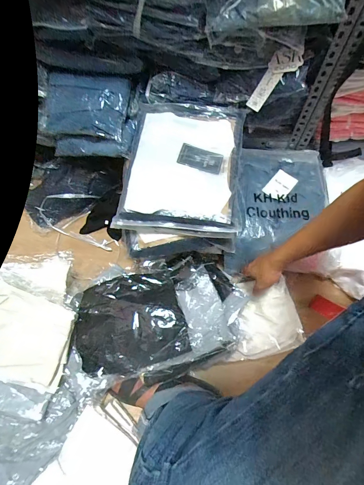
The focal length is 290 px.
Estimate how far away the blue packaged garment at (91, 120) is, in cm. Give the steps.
Opposite edges: (38, 125), (132, 125)
True span: about 22.9 cm
Span in pixels = 132 - 38 = 94 px
Depth = focal length * true span / span in pixels = 290 * 22.9 / 94 = 70.6 cm
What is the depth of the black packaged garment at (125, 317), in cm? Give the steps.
Opposite edges: (73, 343), (179, 307)
True span: about 24.6 cm
Span in pixels = sqrt((179 - 73)^2 + (343 - 307)^2) = 112 px
Depth = focal length * true span / span in pixels = 290 * 24.6 / 112 = 63.7 cm
